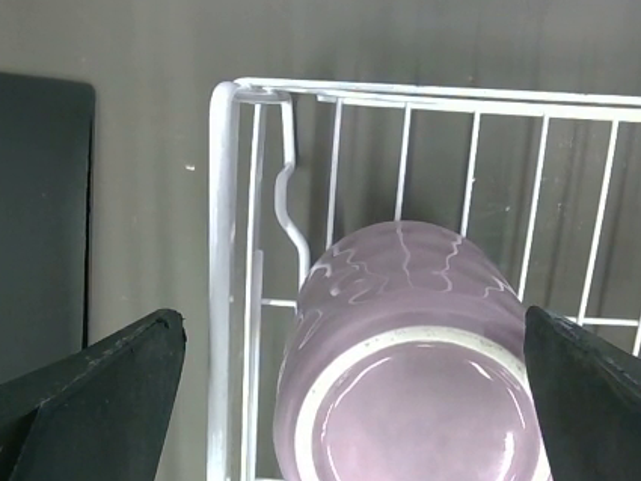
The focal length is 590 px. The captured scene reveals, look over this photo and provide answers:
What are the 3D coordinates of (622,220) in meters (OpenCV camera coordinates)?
(0.142, -0.009, 0.269)

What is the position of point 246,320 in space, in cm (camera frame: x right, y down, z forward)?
(-3.5, 3.9, 28.5)

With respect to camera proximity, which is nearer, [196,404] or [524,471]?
[524,471]

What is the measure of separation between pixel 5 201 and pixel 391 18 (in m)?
0.20

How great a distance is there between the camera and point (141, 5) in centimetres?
26.1

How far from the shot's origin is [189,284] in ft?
0.94

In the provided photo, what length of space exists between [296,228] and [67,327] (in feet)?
0.40

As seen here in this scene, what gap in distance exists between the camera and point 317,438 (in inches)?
6.30

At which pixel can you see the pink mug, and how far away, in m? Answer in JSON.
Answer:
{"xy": [415, 404], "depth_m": 0.156}

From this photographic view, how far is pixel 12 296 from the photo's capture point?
0.29m

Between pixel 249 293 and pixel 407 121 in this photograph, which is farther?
pixel 249 293

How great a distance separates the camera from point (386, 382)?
0.15 m

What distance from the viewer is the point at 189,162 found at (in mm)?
275

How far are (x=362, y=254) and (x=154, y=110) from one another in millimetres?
126

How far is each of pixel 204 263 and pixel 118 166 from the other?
0.06m

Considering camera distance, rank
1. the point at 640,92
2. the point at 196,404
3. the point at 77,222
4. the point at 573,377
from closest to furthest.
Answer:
the point at 573,377 → the point at 640,92 → the point at 77,222 → the point at 196,404

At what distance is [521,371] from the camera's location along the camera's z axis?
151 millimetres

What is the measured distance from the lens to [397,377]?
6.07 inches
